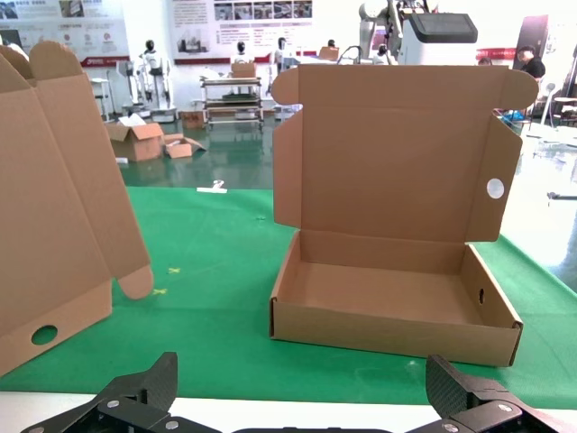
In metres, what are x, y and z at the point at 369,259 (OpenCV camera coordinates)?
(0.110, 0.058, 0.494)

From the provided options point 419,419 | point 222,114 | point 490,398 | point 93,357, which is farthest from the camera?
point 222,114

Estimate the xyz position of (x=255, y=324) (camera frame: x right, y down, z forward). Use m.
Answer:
(-0.038, 0.118, 0.391)

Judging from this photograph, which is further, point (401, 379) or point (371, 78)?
point (371, 78)

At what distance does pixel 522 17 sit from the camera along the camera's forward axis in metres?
3.918

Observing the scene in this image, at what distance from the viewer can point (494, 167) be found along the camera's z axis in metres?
0.406

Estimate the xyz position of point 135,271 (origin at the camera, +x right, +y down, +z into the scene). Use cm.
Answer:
(-18.7, 6.5, 42.5)

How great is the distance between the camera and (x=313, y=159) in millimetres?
446

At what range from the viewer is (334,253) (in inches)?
19.68

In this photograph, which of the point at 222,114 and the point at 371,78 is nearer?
the point at 371,78

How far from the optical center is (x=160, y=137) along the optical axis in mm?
3015

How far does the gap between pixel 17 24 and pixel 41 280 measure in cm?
563.9

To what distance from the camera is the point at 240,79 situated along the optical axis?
3.970 meters

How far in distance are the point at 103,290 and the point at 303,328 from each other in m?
0.232

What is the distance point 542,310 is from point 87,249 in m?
0.529

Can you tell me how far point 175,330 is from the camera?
14.96 inches

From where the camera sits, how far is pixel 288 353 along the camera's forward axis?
350mm

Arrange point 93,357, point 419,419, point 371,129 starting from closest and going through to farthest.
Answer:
point 419,419 → point 93,357 → point 371,129

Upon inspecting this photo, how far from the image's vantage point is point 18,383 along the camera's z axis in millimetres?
318

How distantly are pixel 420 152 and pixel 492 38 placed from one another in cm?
462.8

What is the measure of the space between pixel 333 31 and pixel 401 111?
4.577 metres

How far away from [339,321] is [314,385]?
2.53 inches

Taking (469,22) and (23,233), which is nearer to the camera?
(23,233)
